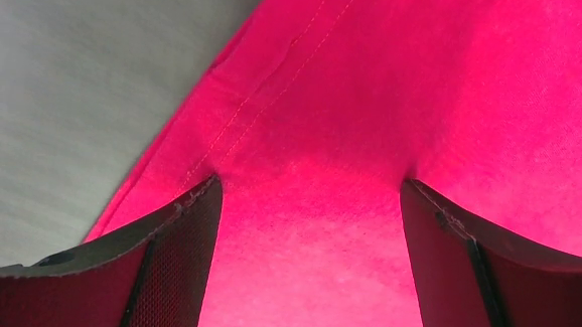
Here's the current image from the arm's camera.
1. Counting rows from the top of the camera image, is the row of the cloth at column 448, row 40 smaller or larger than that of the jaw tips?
Smaller
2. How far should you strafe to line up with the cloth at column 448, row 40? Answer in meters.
Right 0.044 m
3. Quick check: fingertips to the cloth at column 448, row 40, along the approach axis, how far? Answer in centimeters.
2.3 cm
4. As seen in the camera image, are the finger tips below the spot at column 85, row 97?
Yes
